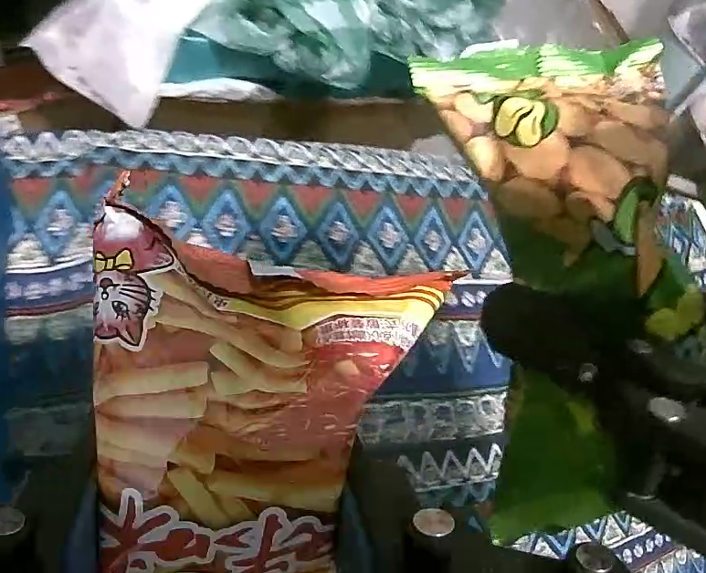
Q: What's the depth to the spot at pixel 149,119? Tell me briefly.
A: The distance between the lens and the spot at pixel 149,119 is 420 mm.
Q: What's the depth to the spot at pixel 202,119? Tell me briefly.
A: The distance between the lens and the spot at pixel 202,119 is 448 mm.
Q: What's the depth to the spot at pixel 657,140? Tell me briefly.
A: The distance between the lens and the spot at pixel 657,140 is 122 mm.
